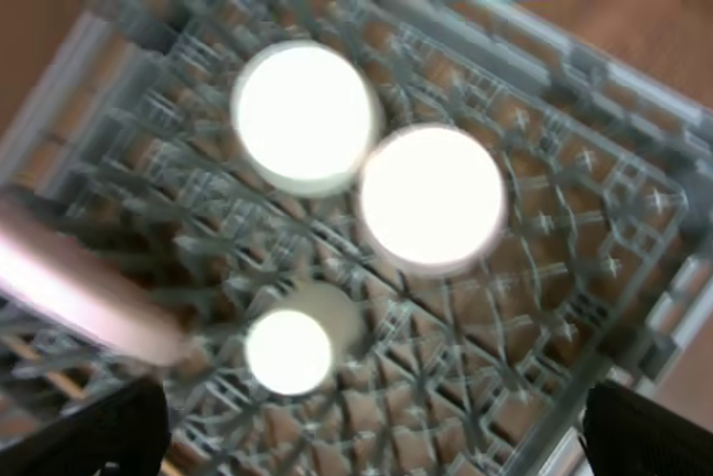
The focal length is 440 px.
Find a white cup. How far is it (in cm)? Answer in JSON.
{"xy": [434, 200], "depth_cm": 30.1}
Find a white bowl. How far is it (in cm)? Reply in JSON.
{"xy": [305, 115], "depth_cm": 31.4}
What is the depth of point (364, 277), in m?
0.394
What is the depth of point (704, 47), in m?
0.374
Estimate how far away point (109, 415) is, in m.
0.075
